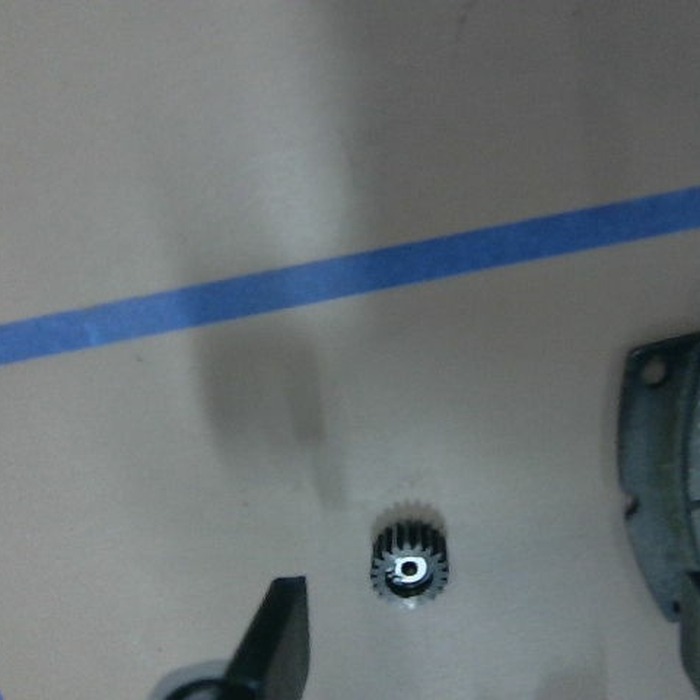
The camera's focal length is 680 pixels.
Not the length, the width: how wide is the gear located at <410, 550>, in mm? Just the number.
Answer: 21
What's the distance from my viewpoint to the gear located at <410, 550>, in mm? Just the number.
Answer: 184
